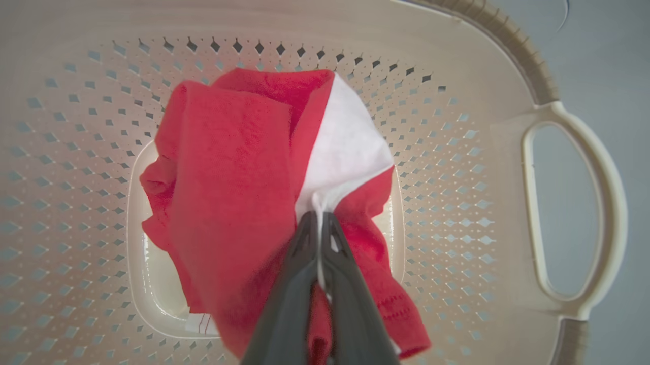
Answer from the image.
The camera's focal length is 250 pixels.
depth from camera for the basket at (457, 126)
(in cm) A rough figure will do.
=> That's 15 centimeters.
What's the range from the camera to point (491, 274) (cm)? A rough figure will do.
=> 14 centimeters from the camera.
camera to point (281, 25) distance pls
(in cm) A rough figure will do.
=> I'd say 12 centimeters.
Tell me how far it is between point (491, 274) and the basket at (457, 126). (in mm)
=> Just about 90 millimeters.
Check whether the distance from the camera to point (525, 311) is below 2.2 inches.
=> No.
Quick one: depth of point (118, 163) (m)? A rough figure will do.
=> Somewhere near 0.18 meters.
